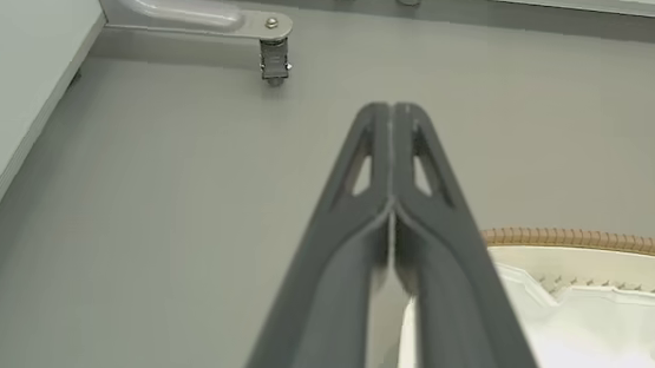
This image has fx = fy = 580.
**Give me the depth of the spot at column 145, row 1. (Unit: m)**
approx. 0.626 m

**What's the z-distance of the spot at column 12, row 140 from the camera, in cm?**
approx. 51.5 cm

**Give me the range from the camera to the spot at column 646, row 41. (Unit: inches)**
approx. 30.5 in

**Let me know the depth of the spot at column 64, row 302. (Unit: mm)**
approx. 541 mm

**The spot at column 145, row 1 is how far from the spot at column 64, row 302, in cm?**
approx. 31.5 cm

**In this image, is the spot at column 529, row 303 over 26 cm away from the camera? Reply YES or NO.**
YES

